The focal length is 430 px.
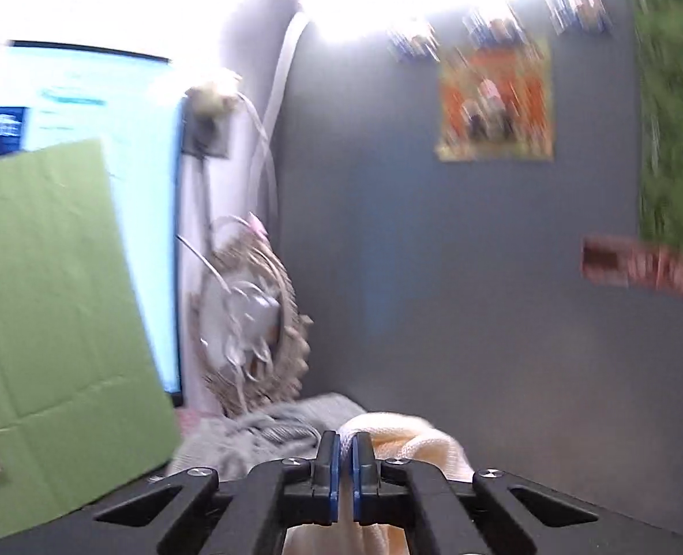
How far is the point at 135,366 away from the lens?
33.5 cm

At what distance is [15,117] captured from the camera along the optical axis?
26.3 cm

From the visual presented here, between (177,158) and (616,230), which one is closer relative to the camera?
(616,230)

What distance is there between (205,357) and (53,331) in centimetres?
21.6

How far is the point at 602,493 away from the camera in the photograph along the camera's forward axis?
24.9 cm

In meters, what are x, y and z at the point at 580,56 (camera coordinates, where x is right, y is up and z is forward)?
(0.171, 0.170, 0.250)

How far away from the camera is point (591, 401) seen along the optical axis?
26.1 cm

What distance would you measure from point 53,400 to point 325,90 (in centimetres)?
39.7

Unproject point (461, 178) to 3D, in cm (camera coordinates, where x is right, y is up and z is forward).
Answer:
(9.5, 8.2, 33.2)

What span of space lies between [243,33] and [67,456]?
21.46 inches

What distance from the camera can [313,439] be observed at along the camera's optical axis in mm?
344

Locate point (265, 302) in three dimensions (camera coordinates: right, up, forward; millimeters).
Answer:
(-76, -24, 427)

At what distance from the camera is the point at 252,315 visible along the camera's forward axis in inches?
16.99

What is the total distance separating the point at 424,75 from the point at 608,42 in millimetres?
165

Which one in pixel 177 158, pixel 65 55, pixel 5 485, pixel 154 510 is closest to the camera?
pixel 154 510

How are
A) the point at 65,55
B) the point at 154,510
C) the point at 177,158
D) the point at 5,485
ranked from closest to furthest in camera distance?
the point at 154,510, the point at 5,485, the point at 65,55, the point at 177,158

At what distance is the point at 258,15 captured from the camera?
530mm

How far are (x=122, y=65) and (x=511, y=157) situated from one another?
352 millimetres

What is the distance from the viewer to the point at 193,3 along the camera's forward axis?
0.458 meters

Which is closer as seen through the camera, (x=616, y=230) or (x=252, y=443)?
(x=616, y=230)

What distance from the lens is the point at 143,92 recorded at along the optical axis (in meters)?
0.354

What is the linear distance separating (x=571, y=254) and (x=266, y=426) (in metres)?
0.293
